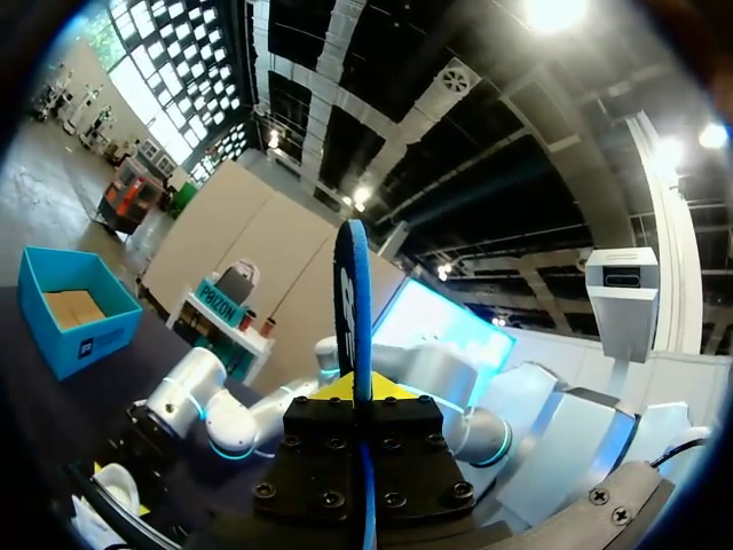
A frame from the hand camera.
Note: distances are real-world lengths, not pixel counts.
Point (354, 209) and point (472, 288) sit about 15.5 feet from each other.
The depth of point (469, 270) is 23.1 feet.
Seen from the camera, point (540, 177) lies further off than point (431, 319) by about 4.7 feet.
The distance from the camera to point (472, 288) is 25.0 feet.
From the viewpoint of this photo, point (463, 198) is 16.4 feet away.
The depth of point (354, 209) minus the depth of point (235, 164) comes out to 18.0 feet.
